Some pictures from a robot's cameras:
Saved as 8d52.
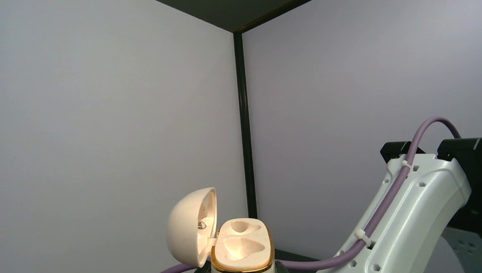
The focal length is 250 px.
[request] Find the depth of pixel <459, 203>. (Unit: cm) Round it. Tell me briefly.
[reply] 24 cm from the camera.
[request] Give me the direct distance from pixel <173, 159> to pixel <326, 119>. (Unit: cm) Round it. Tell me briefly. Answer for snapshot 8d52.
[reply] ~53 cm
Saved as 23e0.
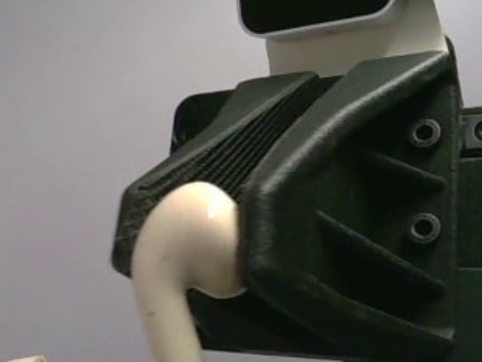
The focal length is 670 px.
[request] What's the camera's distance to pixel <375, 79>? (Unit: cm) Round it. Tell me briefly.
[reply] The camera is 14 cm from pixel <375, 79>.
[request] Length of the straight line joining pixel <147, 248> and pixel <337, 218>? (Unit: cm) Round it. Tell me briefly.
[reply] ~4 cm
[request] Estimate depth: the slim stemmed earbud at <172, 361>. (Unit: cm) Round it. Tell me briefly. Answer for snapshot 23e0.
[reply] The camera is 9 cm from the slim stemmed earbud at <172, 361>.
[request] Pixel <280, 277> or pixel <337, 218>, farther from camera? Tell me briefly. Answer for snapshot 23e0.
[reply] Farther: pixel <337, 218>
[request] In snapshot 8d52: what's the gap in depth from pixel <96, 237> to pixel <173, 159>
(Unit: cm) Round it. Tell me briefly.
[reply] Approximately 18 cm.
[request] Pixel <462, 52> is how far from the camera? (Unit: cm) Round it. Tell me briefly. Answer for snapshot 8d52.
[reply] 61 cm.
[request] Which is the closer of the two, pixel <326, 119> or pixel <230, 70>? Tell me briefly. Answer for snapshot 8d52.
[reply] Pixel <326, 119> is nearer.
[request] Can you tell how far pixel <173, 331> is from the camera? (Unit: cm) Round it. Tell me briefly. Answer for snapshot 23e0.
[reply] Close to 9 cm.
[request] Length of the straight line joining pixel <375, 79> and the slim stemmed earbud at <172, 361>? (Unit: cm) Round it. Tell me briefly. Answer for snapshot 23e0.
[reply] Straight line: 8 cm.
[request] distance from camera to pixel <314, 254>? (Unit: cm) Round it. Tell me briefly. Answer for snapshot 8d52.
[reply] It's 87 cm away.
